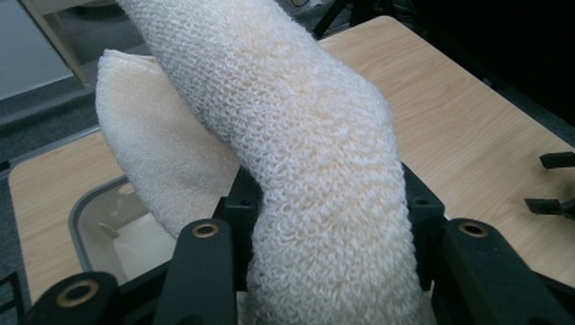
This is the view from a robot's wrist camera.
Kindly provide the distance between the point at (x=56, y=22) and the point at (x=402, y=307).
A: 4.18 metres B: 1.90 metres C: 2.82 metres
B

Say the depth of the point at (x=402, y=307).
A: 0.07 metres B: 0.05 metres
A

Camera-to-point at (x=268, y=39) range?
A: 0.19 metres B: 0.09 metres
B

